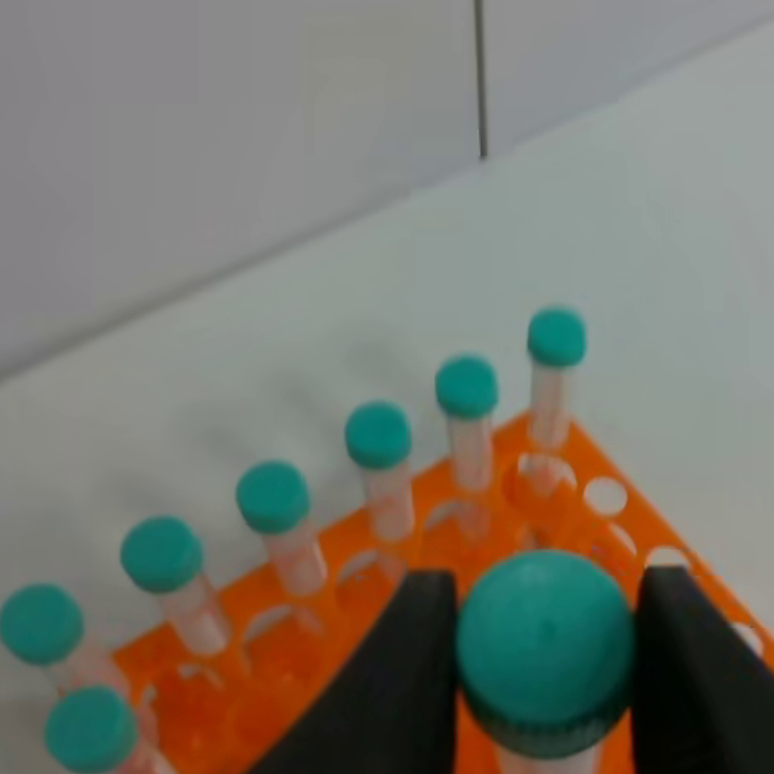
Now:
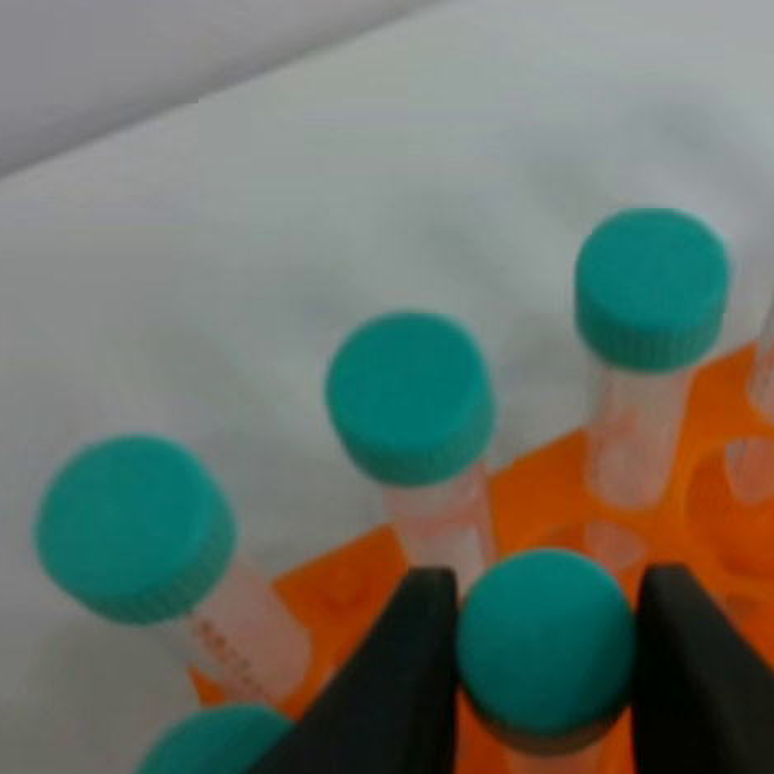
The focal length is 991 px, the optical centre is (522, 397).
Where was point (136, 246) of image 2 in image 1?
[11, 476]
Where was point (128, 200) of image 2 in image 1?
[3, 445]
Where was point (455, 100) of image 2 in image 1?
[226, 357]
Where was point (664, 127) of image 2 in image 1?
[365, 365]
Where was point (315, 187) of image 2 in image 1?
[132, 425]
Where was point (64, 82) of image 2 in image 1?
out of view
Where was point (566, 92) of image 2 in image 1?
[301, 346]
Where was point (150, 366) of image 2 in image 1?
[24, 556]
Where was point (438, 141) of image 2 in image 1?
[215, 386]
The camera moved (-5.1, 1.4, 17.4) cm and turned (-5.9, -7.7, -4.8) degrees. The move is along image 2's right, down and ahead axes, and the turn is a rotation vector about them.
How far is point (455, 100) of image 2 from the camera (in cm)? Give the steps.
Same point in image 1: (226, 357)
Lens distortion: small
Without the rotation = (226, 357) rotated by (5.9, 7.7, 4.8) degrees = (372, 238)
Parallax in y = 238 - 100 = 138 px
Pixels from centre = 238 - 397 = -159 px
Depth = (focal length · move down - pixels from centre · move ahead) / parallax = (991 · 1.4 - (-159) · 17.4) / 138 = (1387.4 - (-2766.6)) / 138 = 4154 / 138 = 30.1 cm
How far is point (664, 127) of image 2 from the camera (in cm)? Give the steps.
Same point in image 1: (365, 365)
Lens distortion: small
Without the rotation = (365, 365) rotated by (5.9, 7.7, 4.8) degrees = (506, 256)
Parallax in x = 506 - 664 = -158 px
Pixels from centre = 506 - 522 = -16 px
Depth = (focal length · move right - pixels from centre · move ahead) / parallax = (991 · (-5.1) - (-16) · 17.4) / (-158) = (-5054.1 - (-278.4)) / (-158) = -4775.7 / (-158) = 30.2 cm
